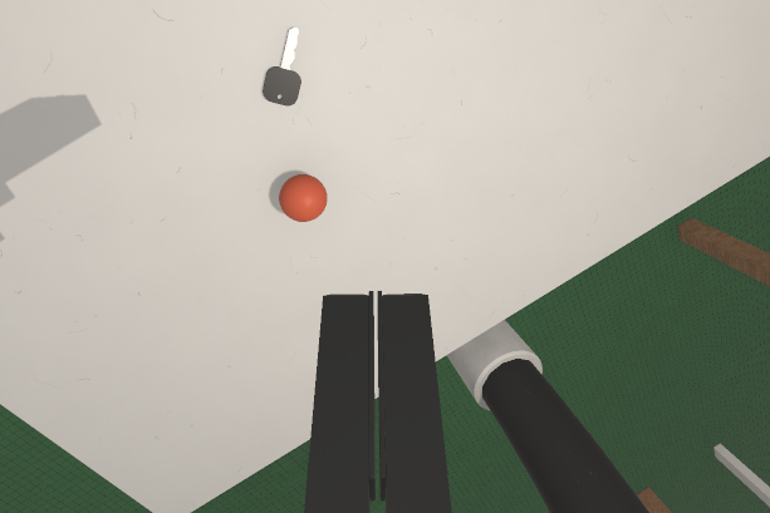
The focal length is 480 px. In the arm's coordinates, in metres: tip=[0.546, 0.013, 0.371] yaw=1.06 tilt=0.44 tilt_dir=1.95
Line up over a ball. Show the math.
Ball: pixel (303, 197)
Spot straight below the gripper: (268, 97)
Error right in the picture: about 0.017 m
Error up in the picture: about -0.073 m
Picture right, in the arm's axes = (cos(yaw), sin(yaw)) = (cos(1.06), sin(1.06)) = (0.489, 0.872)
Picture up, in the arm's axes = (-sin(yaw), cos(yaw)) = (-0.872, 0.489)
Move = error right * picture right + error up * picture up = 0.017 * (0.489, 0.872) + (-0.073) * (-0.872, 0.489) = (0.072, -0.021) m
Target = tip + move = (0.546, 0.013) + (0.072, -0.021) = (0.618, -0.008) m
Length of the move = sqrt(0.072^2 + (-0.021)^2) = 0.075 m
Already lined up (within 0.02 m)? 0.075 >= 0.02, so no
